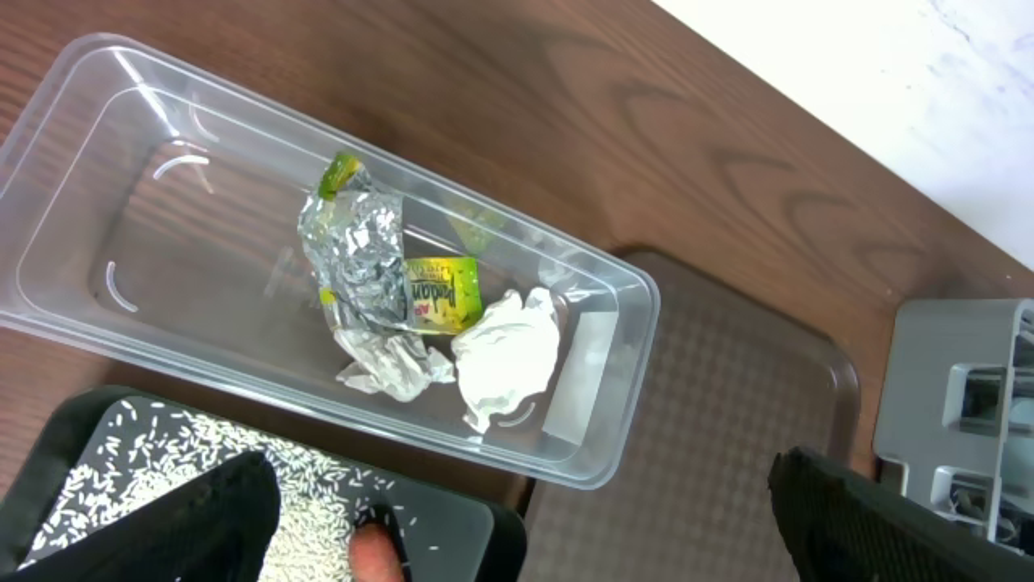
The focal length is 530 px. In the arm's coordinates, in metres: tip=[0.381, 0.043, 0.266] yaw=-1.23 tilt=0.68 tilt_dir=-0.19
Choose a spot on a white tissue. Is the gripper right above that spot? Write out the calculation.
White tissue: at (504, 350)
Going straight down, the gripper lands at: (360, 388)
Error right in the picture ≈ 0.090 m
Error up in the picture ≈ 0.026 m
Picture right, in the arm's axes = (cos(yaw), sin(yaw)) = (cos(-1.23), sin(-1.23)) = (0.334, -0.942)
Picture up, in the arm's axes = (-sin(yaw), cos(yaw)) = (0.942, 0.334)
Move = error right × picture right + error up × picture up = 0.090 × (0.334, -0.942) + 0.026 × (0.942, 0.334) = (0.055, -0.076) m
Goal = tip + move = (0.381, 0.043) + (0.055, -0.076) = (0.436, -0.033) m
Length of the move = √(0.055² + (-0.076)²) = 0.094 m
Lined up (within 0.02 m)? 0.094 ≥ 0.02, so no
